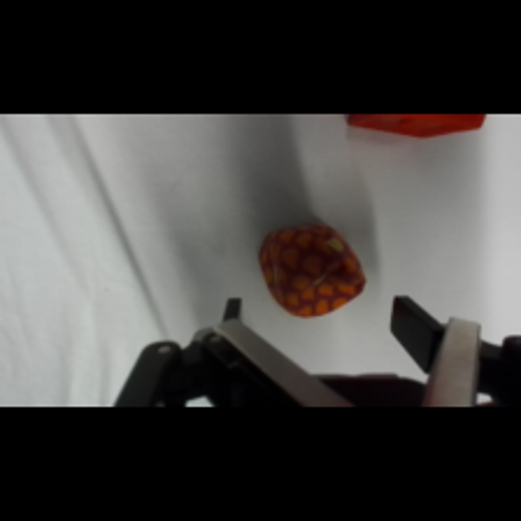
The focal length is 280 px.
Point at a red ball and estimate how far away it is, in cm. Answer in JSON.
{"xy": [310, 270], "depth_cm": 17.6}
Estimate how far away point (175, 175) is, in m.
0.196
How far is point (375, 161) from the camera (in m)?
0.197
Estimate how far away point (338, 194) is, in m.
0.203
